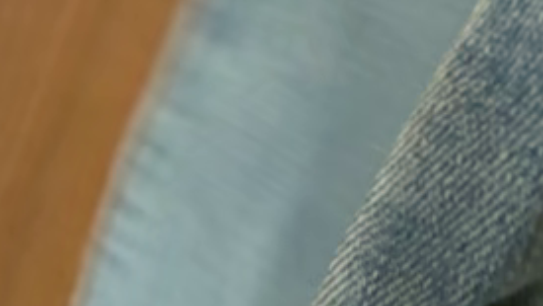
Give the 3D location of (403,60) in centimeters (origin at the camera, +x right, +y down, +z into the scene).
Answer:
(2.6, -1.8, 12.4)

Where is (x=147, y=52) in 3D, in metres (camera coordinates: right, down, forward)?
(-0.033, -0.027, 0.174)

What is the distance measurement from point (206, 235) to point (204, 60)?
5.0cm

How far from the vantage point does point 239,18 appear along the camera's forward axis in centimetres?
15.0

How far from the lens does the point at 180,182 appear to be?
181mm

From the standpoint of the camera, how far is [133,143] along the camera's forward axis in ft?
0.622

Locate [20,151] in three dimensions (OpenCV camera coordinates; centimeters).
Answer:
(-8.9, 0.0, 23.4)

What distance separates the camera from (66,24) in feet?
0.632

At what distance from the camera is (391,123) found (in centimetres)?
13.0

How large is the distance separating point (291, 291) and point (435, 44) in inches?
2.99

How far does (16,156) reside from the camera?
9.32 inches

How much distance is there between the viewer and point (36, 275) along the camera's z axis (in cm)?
25.7

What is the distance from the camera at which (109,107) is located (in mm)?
193

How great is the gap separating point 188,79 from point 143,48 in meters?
0.018

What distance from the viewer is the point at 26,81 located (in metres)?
0.216

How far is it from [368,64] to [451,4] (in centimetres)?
2.1

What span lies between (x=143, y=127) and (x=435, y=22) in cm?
9.6
